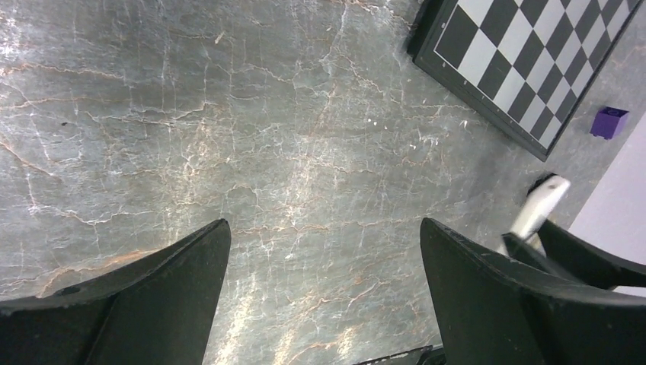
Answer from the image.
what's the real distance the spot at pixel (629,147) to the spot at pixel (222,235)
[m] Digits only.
0.911
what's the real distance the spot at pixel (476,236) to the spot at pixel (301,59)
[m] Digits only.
0.380
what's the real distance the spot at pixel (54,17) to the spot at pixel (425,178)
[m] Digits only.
0.303
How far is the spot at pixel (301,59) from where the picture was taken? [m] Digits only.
0.209
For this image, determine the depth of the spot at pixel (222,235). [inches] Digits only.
5.5
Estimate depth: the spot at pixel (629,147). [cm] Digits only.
71.1
